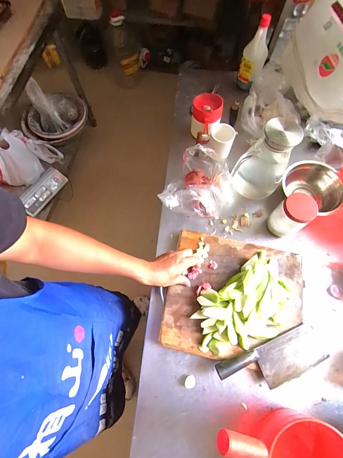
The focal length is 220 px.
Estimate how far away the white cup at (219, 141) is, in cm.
74.4
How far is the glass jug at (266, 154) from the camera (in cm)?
63.1
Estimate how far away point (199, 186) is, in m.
0.614
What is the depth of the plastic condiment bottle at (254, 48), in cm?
83.4
